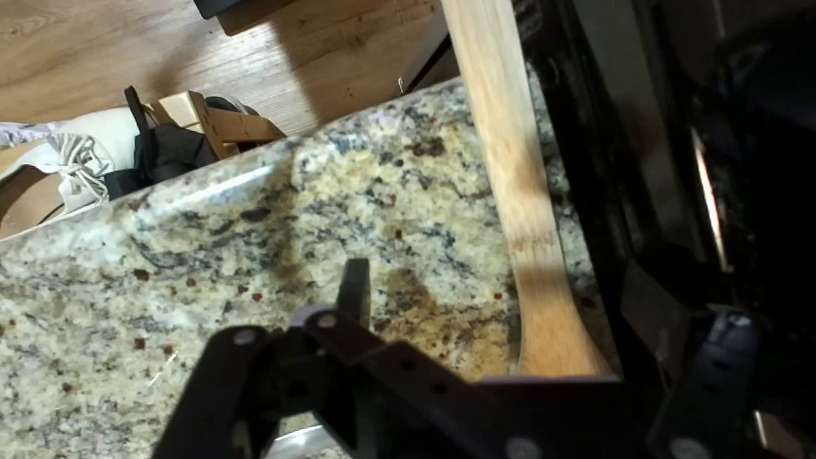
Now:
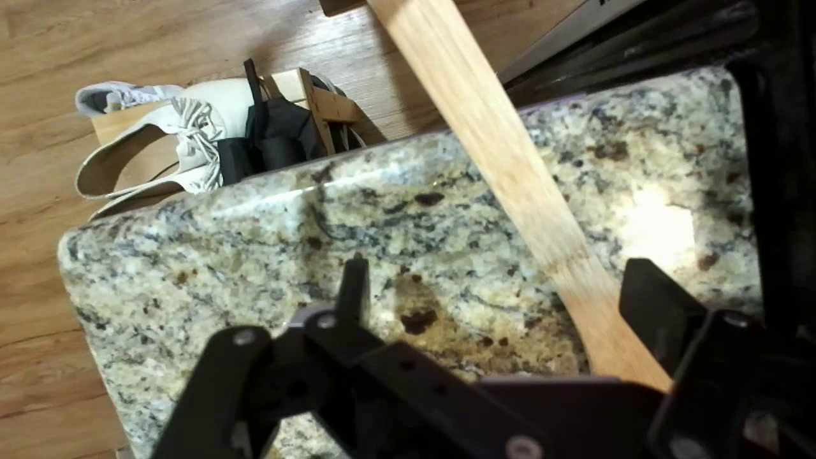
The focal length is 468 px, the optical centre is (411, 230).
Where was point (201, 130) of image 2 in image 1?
[85, 165]
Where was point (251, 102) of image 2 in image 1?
[136, 131]
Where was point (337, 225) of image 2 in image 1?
[163, 253]
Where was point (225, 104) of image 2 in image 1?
[108, 136]
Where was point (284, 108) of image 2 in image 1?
[174, 134]
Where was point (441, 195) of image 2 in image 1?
[267, 209]
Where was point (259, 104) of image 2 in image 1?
[146, 133]
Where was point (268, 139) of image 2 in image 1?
[159, 167]
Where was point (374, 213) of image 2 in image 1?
[200, 235]
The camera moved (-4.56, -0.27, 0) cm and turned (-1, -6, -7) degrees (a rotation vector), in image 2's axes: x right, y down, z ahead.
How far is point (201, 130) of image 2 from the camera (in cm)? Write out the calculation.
Same point in image 1: (85, 165)
Lens distortion: small
Without the rotation = (85, 165) rotated by (1, 6, 7) degrees = (162, 127)
Disparity in x = 162 - 201 = -39 px
Pixels from centre = 162 - 411 = -249 px
Depth = (focal length * move right - pixels from centre * move ahead) / disparity = (468 * (-4.56) - (-249) * 0) / (-39) = (-2134.08 - 0) / (-39) = -2134.08 / (-39) = 54.7 cm
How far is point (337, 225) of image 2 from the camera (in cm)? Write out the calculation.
Same point in image 1: (163, 253)
Lens distortion: small
Without the rotation = (163, 253) rotated by (1, 6, 7) degrees = (222, 218)
Disparity in x = 222 - 337 = -115 px
Pixels from centre = 222 - 411 = -189 px
Depth = (focal length * move right - pixels from centre * move ahead) / disparity = (468 * (-4.56) - (-189) * 0) / (-115) = (-2134.08 - 0) / (-115) = -2134.08 / (-115) = 18.6 cm
